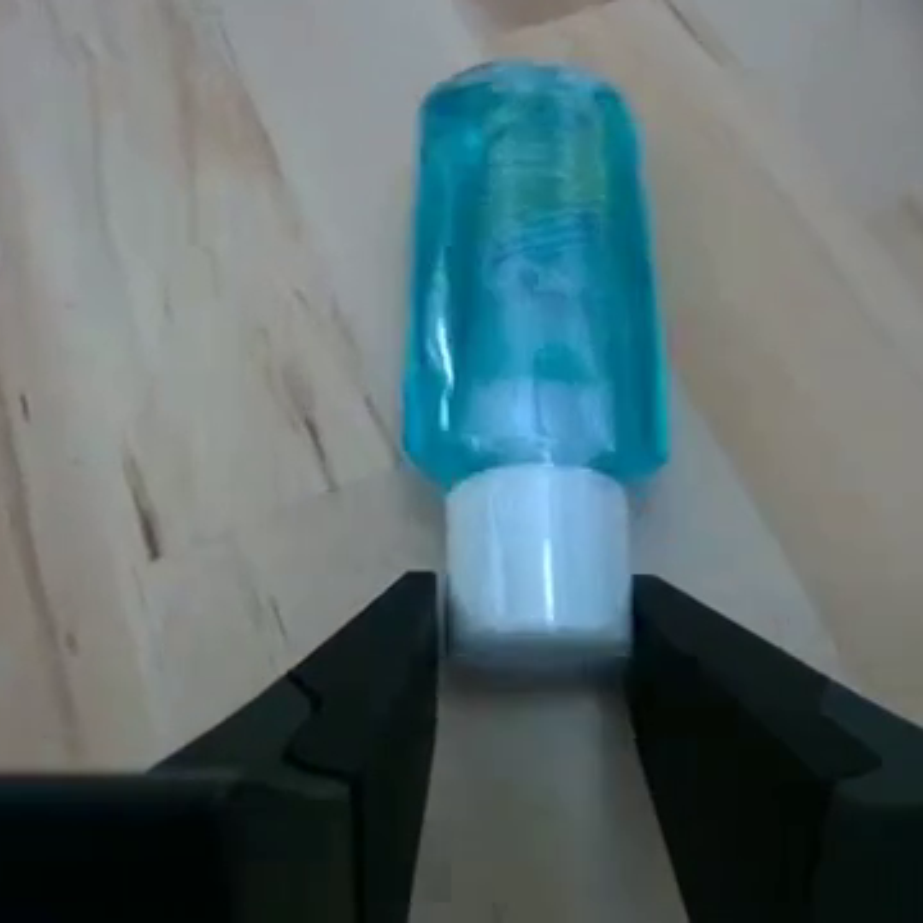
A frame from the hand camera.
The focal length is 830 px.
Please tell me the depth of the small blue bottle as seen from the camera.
About 0.102 meters.
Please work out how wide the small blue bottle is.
About 0.034 meters.
